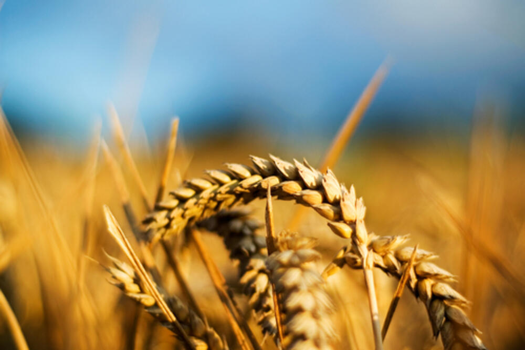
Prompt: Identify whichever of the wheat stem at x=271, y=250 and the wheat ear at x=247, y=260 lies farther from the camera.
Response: My answer is the wheat ear.

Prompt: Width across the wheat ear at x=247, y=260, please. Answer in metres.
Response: Something like 0.011 metres.

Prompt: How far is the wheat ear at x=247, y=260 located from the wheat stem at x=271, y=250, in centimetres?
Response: Just about 4.1 centimetres.

